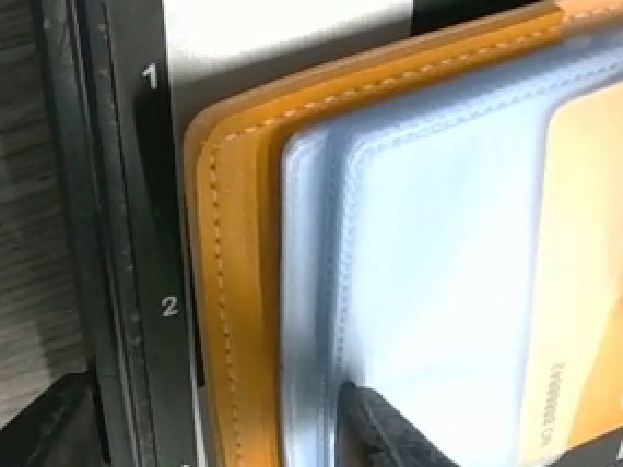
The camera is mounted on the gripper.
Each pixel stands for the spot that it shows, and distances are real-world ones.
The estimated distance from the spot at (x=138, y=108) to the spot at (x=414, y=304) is 5.1 centimetres.
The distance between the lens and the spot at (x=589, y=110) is 13.8 centimetres.
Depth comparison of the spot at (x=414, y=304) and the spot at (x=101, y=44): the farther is the spot at (x=414, y=304).
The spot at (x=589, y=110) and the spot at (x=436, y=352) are 4.3 centimetres apart.
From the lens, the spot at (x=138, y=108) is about 11.6 centimetres away.
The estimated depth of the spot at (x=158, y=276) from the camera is 12.9 centimetres.
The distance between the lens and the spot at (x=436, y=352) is 15.0 centimetres.
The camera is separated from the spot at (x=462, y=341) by 15.2 centimetres.
